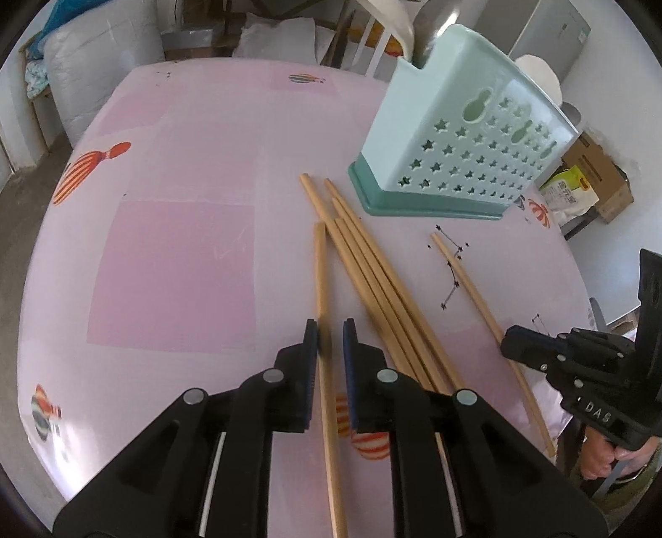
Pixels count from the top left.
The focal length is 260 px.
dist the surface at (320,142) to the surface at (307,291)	5.7 inches
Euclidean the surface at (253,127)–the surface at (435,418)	9.6 inches
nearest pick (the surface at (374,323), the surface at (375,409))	the surface at (375,409)
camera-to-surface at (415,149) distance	5.5 inches
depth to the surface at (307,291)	5.6 inches
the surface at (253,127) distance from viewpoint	7.9 inches
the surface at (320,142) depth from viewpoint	8.4 inches
